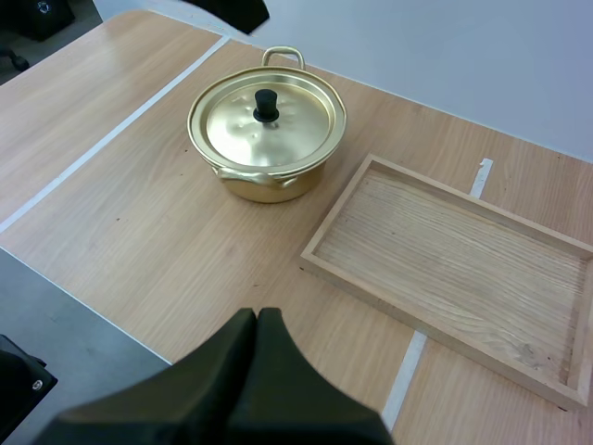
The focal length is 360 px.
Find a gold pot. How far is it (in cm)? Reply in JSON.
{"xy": [266, 125], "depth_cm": 37.1}
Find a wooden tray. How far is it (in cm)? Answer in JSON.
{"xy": [495, 285], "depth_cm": 34.9}
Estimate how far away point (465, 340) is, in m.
0.306
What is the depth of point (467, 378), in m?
0.311
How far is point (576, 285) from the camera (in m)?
0.348
